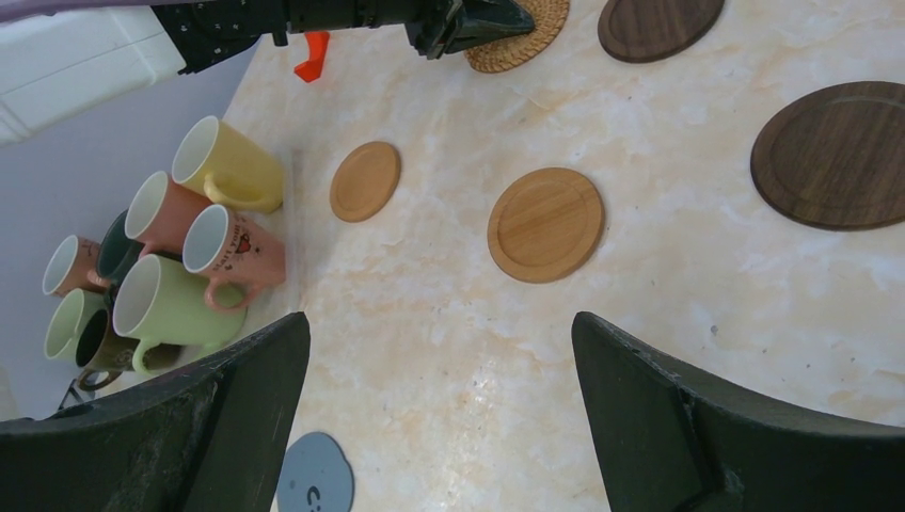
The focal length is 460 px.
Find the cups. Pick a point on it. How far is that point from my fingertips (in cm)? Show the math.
Where the fingertips would meet: pixel (440, 322), depth ~ 14.9 cm
Cups: pixel (226, 166), depth ~ 47.3 cm
Forward = object depth - fingertip depth = 47.3 - 14.9 = 32.4 cm
Right of the fingertips ~ -22.9 cm
Down from the fingertips ~ -11.6 cm
Total distance = sqrt(forward**2 + right**2 + down**2) = sqrt(32.4**2 + (-22.9)**2 + (-11.6)**2) = 41.3 cm
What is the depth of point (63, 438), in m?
0.05
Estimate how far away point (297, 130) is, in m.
0.59
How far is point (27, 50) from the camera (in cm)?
25.2
